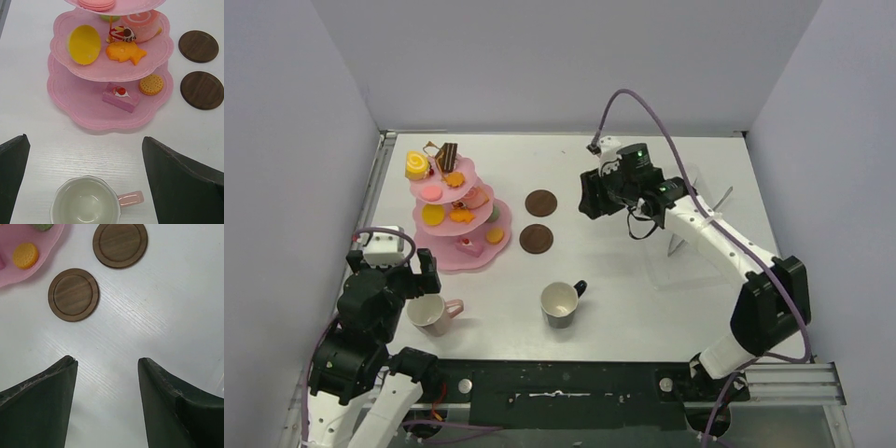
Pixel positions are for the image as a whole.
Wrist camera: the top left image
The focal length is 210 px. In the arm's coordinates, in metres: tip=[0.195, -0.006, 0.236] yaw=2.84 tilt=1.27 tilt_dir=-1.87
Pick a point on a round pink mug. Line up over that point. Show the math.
Round pink mug: at (85, 209)
Where the gripper would land: (93, 174)
Gap right in the picture ≈ -0.010 m
Gap up in the picture ≈ -0.055 m
Picture right, in the arm's axes = (cos(yaw), sin(yaw)) = (cos(2.84), sin(2.84)) = (-0.955, 0.297)
Picture up, in the arm's axes = (-sin(yaw), cos(yaw)) = (-0.297, -0.955)
Move = gap right * picture right + gap up * picture up = -0.010 * (-0.955, 0.297) + (-0.055) * (-0.297, -0.955) = (0.026, 0.050) m
Target = tip + move = (0.195, -0.006) + (0.026, 0.050) = (0.221, 0.044) m
Length of the move = sqrt(0.026^2 + 0.050^2) = 0.056 m
Already lined up (within 0.02 m)? 0.056 >= 0.02, so no
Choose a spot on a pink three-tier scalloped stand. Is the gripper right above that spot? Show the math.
Pink three-tier scalloped stand: at (78, 102)
Where the gripper would land: (93, 174)
Gap right in the picture ≈ -0.031 m
Gap up in the picture ≈ 0.140 m
Picture right, in the arm's axes = (cos(yaw), sin(yaw)) = (cos(2.84), sin(2.84)) = (-0.955, 0.297)
Picture up, in the arm's axes = (-sin(yaw), cos(yaw)) = (-0.297, -0.955)
Move = gap right * picture right + gap up * picture up = -0.031 * (-0.955, 0.297) + 0.140 * (-0.297, -0.955) = (-0.012, -0.143) m
Target = tip + move = (0.195, -0.006) + (-0.012, -0.143) = (0.183, -0.149) m
Length of the move = sqrt((-0.012)^2 + (-0.143)^2) = 0.144 m
Lined up (within 0.02 m)? 0.144 >= 0.02, so no
